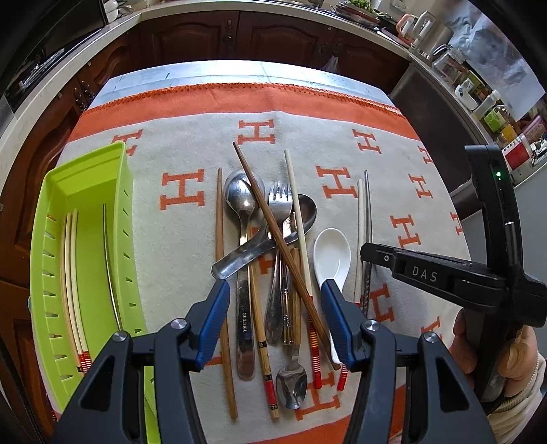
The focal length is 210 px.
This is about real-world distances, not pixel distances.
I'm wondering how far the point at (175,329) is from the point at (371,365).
0.075 m.
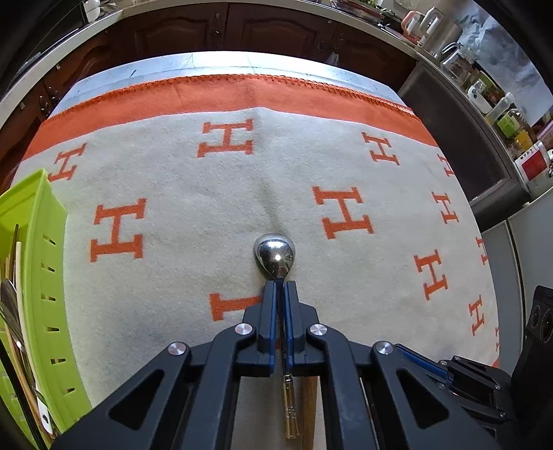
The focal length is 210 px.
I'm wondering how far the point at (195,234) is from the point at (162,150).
0.082 m.
